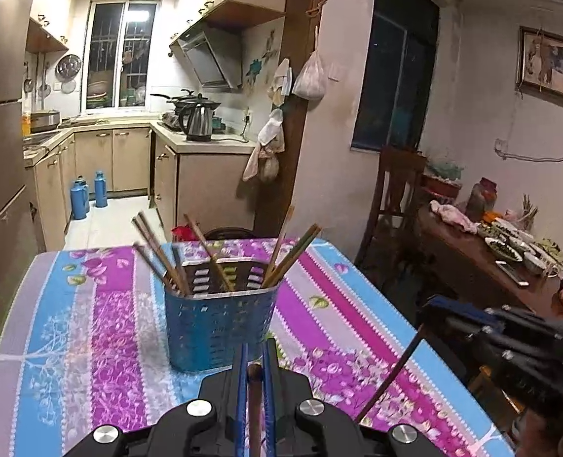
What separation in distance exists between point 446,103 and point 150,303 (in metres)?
2.47

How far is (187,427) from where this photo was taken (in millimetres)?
64

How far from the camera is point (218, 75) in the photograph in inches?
87.07

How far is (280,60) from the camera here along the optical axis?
5.277 ft

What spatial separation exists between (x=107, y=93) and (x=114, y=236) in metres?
1.85

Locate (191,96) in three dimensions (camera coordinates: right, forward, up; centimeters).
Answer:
(-72.1, 230.0, 112.5)

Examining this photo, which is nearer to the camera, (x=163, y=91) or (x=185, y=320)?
(x=185, y=320)

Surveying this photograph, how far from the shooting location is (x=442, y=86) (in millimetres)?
1995

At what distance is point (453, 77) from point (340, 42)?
117.4 centimetres

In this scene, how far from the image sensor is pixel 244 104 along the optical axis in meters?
2.12

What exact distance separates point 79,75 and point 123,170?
1.26 meters

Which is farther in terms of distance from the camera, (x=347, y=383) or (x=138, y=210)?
(x=138, y=210)

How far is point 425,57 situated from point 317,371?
2.39m

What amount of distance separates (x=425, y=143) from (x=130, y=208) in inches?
105.22

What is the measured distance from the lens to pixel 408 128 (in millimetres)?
2124

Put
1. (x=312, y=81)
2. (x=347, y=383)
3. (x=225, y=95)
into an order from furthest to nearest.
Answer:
(x=225, y=95) → (x=312, y=81) → (x=347, y=383)

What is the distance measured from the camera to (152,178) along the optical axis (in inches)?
109.95

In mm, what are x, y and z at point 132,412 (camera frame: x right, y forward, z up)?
(-185, 297, -228)

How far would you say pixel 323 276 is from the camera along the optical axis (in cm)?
68.8

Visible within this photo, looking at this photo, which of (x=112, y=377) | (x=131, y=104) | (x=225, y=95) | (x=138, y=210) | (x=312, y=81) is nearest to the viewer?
(x=112, y=377)

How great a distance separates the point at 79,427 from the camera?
0.25 meters

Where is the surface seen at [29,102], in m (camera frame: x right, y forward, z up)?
(-2.375, 2.017, 1.358)

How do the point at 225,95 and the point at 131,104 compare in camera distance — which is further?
the point at 131,104
